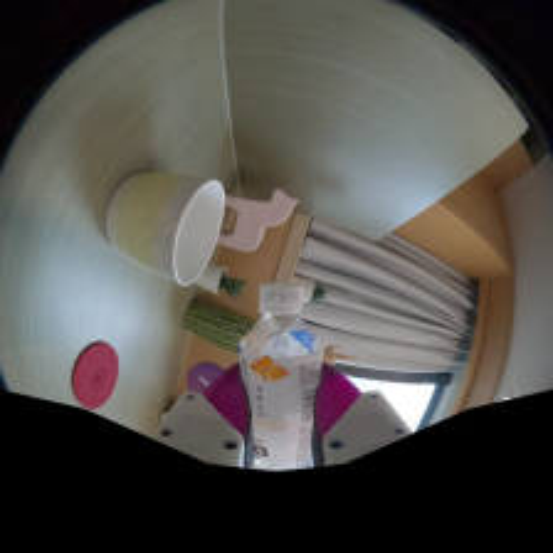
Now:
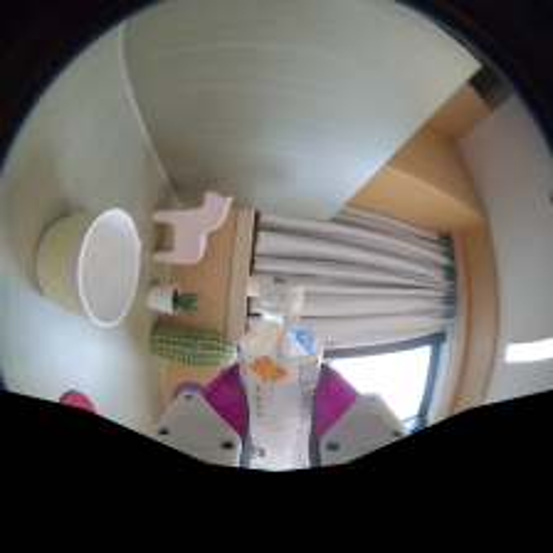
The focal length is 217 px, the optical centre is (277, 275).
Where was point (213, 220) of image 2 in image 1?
[276, 217]
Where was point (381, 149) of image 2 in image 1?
[436, 188]
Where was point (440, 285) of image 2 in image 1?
[459, 327]
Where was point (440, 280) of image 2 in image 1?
[460, 322]
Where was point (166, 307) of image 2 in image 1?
[212, 286]
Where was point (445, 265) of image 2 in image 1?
[468, 309]
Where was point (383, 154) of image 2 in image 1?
[438, 192]
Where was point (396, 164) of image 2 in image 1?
[445, 202]
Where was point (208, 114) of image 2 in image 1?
[295, 120]
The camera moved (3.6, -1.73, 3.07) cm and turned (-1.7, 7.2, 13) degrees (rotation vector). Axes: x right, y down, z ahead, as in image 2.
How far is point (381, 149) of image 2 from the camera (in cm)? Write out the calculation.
Match in image 1: (436, 188)
Lens distortion: too large to triangulate
Depth by eye ≈ 26.6 cm
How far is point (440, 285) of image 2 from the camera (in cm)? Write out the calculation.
Match in image 1: (459, 327)
Lens distortion: too large to triangulate
Depth by eye ≈ 104.0 cm
